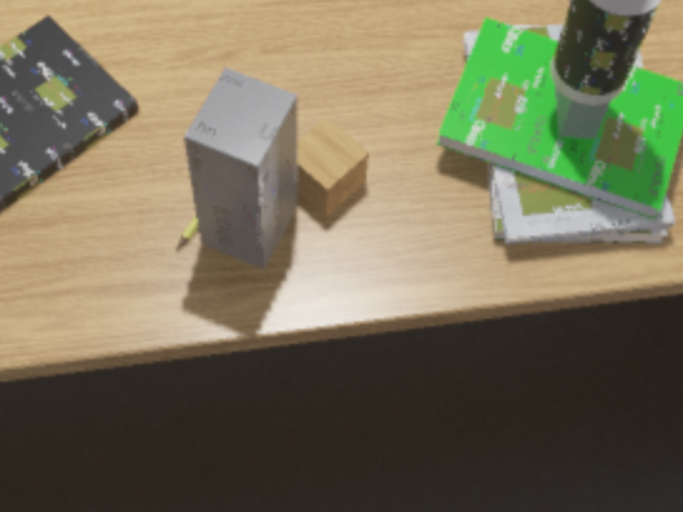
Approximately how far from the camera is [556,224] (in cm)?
105.2

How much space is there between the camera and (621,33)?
913 mm

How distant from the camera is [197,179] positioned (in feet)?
3.137

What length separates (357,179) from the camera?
107.9cm

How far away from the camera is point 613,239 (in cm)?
107.9

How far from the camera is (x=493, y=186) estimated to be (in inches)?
42.50

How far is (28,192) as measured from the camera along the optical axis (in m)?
1.084

